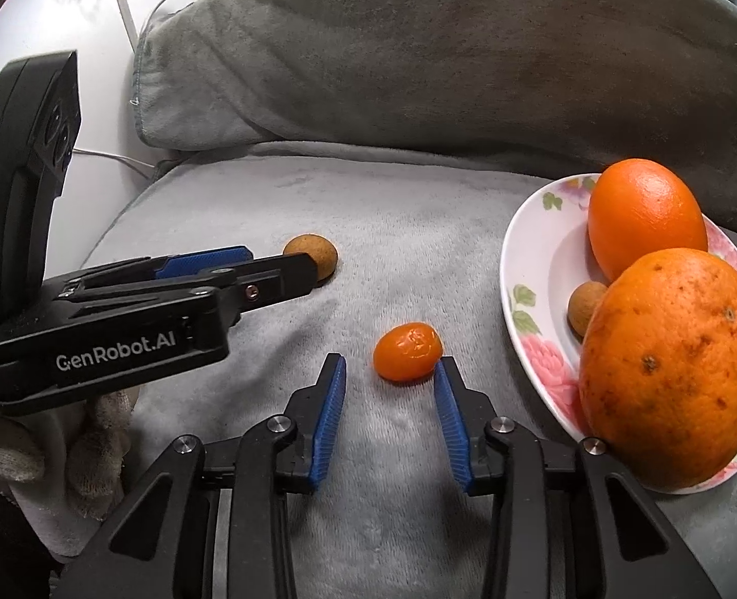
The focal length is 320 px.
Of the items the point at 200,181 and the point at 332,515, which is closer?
the point at 332,515

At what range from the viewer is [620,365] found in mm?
60

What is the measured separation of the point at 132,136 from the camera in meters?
0.286

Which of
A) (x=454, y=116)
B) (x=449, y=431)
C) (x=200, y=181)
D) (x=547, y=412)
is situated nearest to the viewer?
(x=449, y=431)

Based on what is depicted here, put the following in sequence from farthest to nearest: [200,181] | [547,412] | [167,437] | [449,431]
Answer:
[200,181]
[167,437]
[547,412]
[449,431]

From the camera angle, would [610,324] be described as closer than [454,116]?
Yes

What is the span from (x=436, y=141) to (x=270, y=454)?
0.234 meters

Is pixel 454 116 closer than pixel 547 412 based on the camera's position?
No

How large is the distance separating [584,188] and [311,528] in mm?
219

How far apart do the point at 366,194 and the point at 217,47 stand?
0.218m

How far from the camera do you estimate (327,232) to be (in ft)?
0.653

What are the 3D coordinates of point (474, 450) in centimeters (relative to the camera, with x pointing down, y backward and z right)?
(4.0, -7.3, 2.7)

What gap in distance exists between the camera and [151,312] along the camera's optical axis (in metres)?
0.068

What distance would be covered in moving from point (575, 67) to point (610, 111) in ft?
0.128

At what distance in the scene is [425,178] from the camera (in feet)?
0.705

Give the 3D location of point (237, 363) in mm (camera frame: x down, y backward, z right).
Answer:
(34, -154, -69)

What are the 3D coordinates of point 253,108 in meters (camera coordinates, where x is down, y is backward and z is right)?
(-0.185, -0.256, -0.116)

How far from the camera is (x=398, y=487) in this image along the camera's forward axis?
0.107 metres

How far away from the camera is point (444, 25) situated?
0.135 m

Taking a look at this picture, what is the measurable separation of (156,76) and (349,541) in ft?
1.454

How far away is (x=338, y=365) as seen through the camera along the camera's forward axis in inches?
4.42

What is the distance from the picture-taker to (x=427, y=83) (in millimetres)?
175
